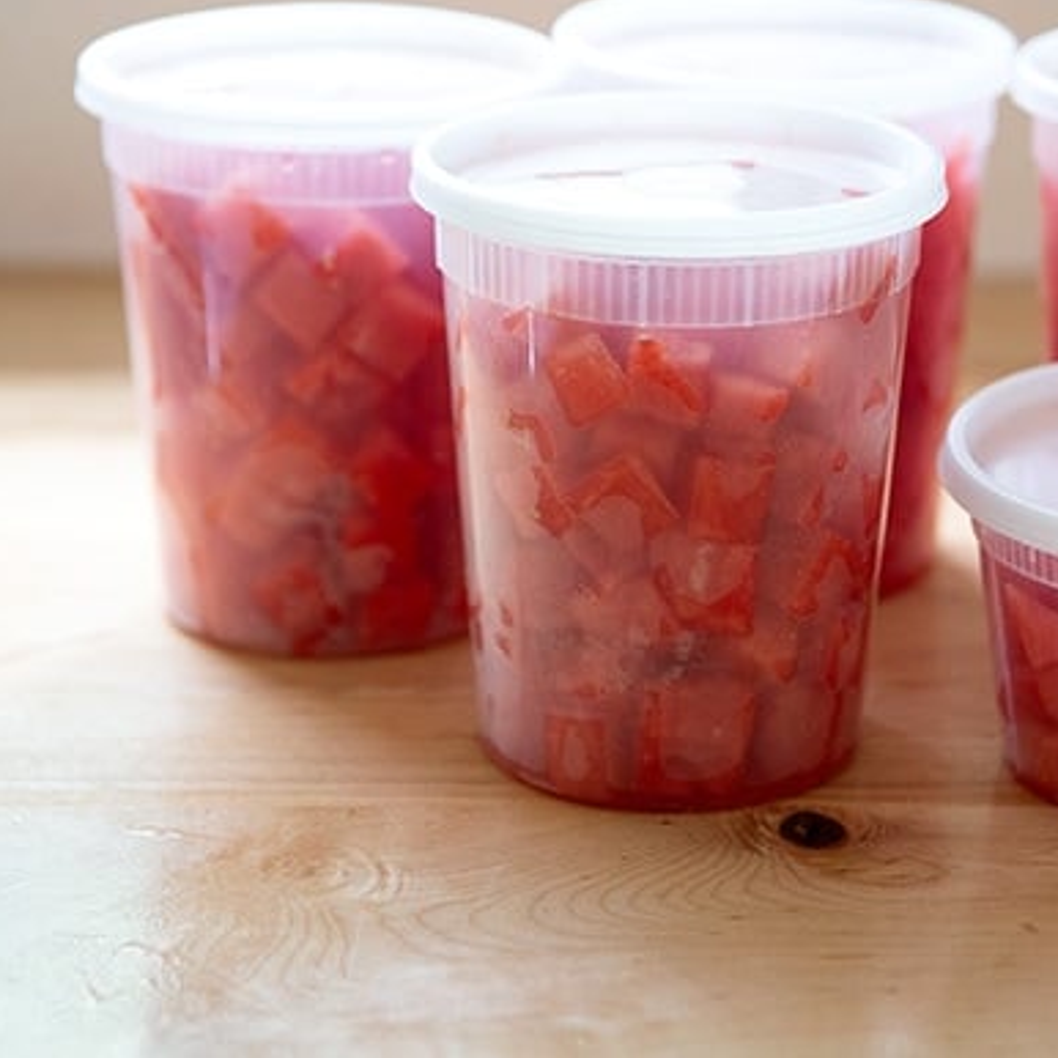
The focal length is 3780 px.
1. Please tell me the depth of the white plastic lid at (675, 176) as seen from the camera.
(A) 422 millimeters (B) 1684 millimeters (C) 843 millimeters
C
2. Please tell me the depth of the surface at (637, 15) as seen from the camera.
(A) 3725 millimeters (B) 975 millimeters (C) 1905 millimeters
B
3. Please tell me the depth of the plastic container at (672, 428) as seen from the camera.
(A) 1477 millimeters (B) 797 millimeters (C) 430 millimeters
B
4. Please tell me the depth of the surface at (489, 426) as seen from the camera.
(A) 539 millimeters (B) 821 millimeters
B
